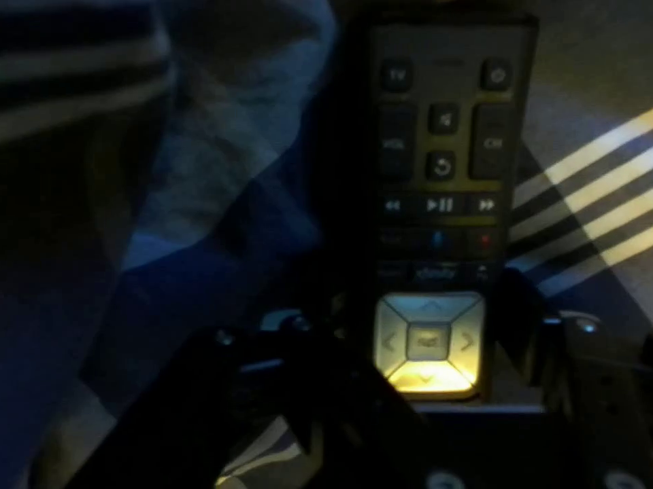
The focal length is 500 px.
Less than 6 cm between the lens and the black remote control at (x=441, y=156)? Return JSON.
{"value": false}
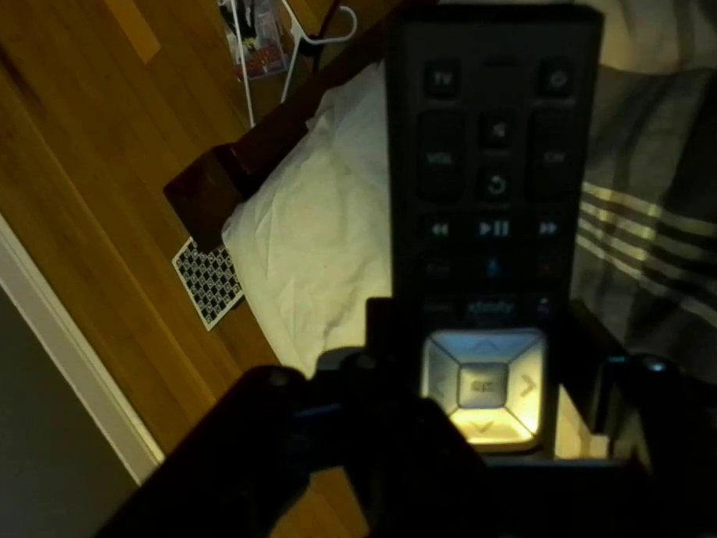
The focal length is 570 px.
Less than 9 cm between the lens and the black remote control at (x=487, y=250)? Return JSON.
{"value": false}
